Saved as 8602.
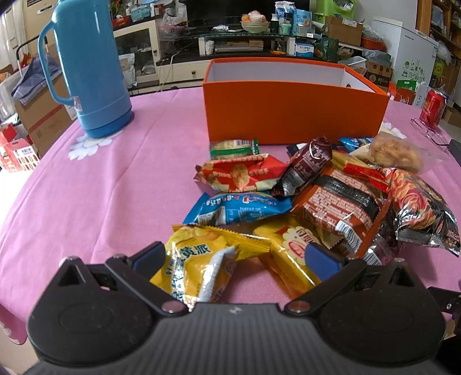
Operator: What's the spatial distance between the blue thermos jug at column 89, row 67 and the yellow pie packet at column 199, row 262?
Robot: about 0.399 metres
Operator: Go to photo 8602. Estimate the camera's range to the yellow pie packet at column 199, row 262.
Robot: about 0.145 metres
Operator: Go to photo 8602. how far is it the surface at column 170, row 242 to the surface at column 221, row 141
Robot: about 0.177 metres
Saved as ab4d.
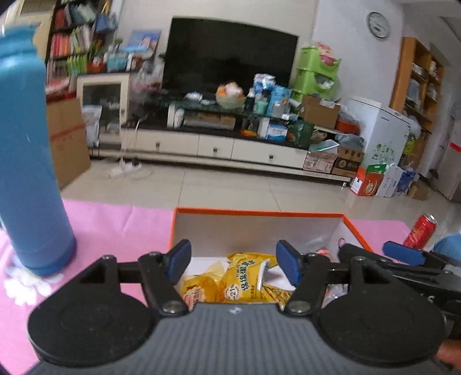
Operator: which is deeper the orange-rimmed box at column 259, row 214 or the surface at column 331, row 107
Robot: the surface at column 331, row 107
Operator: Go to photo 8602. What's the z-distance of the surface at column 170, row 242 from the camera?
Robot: about 0.169 metres
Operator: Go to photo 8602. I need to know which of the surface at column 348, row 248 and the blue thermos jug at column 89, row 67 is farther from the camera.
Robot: the blue thermos jug at column 89, row 67
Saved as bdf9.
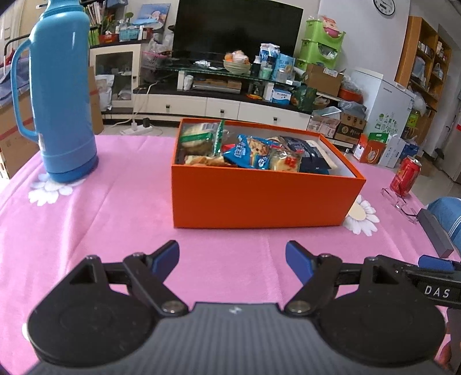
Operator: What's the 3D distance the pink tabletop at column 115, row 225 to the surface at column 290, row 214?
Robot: about 0.259 metres
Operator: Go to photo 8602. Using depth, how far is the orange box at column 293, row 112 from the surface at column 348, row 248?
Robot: about 0.201 metres
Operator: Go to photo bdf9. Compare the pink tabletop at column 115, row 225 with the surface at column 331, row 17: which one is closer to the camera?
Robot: the pink tabletop at column 115, row 225
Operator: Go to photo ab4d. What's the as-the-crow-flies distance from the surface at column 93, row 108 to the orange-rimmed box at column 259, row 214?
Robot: about 1.574 metres
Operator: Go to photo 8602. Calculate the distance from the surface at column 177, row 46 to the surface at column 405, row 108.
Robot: about 1.683 metres
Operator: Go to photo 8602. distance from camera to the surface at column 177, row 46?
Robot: about 1.425 metres
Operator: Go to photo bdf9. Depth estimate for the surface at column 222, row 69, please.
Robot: about 1.455 metres
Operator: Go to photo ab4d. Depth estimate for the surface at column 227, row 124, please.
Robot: about 1.481 metres
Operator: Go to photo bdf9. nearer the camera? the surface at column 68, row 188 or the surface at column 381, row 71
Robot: the surface at column 68, row 188
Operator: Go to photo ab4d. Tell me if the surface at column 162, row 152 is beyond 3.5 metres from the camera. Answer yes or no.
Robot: no
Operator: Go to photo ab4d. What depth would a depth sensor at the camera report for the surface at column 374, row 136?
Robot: about 1.540 metres
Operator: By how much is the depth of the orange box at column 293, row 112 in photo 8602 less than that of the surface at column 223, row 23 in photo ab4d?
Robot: 1.001 metres
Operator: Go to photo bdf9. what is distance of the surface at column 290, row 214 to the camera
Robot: about 0.308 metres
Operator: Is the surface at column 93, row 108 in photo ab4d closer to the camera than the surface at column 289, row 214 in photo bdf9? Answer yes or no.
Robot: no
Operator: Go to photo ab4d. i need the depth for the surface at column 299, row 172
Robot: about 1.625 metres
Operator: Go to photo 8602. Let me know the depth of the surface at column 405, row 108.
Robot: about 0.480 metres
